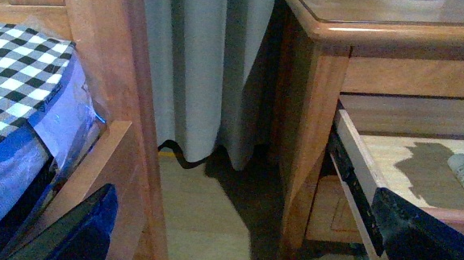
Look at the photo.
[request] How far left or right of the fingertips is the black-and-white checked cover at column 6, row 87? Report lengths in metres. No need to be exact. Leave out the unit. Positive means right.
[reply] -0.16
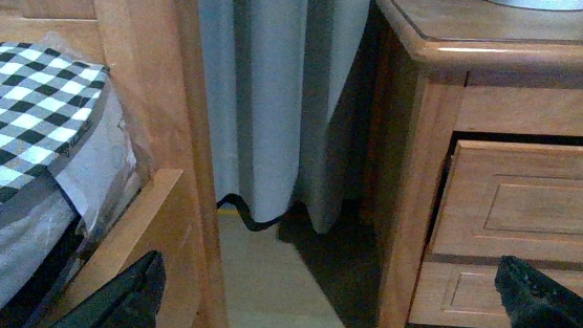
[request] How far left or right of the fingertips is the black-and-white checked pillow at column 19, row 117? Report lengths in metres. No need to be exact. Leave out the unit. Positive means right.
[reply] -0.17
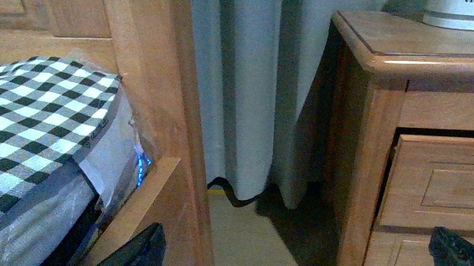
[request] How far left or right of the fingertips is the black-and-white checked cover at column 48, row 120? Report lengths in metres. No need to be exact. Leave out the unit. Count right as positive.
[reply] -0.17
